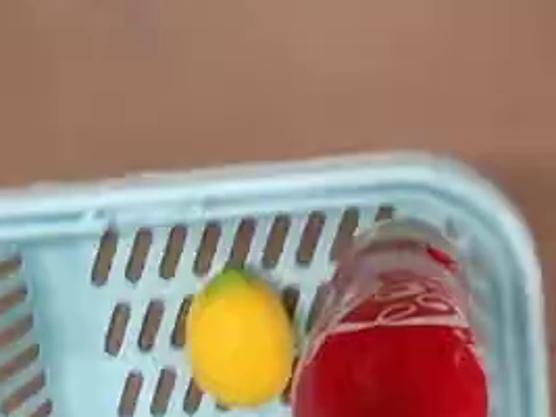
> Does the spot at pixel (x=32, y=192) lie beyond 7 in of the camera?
Yes
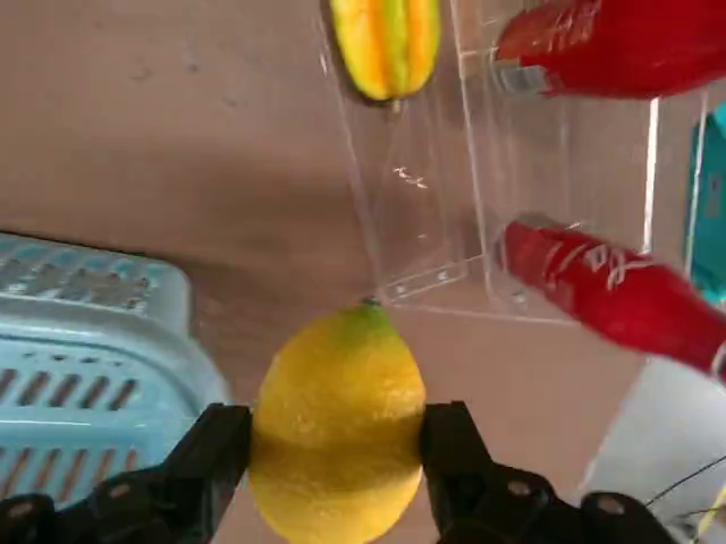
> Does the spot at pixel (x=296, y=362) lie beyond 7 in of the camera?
No
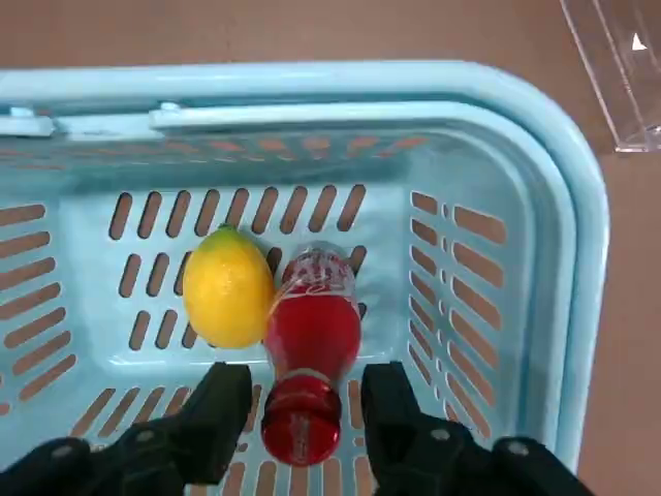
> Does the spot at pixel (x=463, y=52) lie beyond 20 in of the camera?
No
